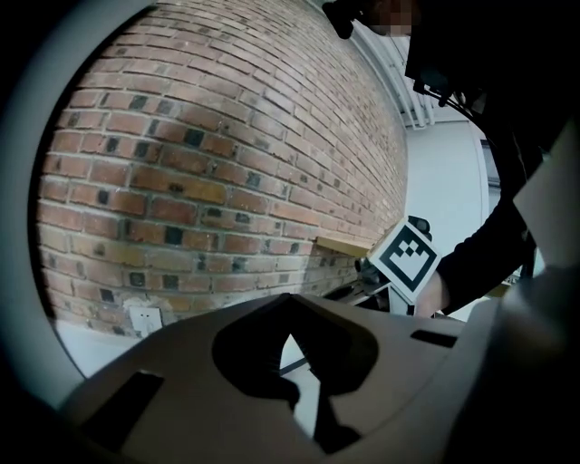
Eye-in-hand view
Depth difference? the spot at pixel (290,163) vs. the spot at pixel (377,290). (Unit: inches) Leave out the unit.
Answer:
11.9
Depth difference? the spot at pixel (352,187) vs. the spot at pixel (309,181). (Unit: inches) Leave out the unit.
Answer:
6.8
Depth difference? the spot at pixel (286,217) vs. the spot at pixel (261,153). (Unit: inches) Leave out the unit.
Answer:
3.3
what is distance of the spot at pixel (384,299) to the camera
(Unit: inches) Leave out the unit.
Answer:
4.5
